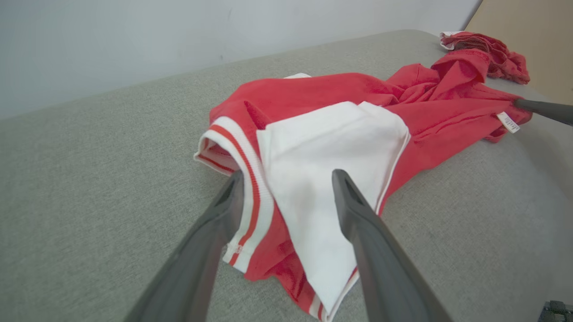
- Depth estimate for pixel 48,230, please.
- about 14.1 centimeters
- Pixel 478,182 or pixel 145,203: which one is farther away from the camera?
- pixel 478,182
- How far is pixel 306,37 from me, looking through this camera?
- about 59.1 centimeters
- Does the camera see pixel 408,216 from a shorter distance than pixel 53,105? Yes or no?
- yes
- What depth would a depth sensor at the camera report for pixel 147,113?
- about 22.6 centimeters
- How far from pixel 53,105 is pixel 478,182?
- about 47.1 centimeters
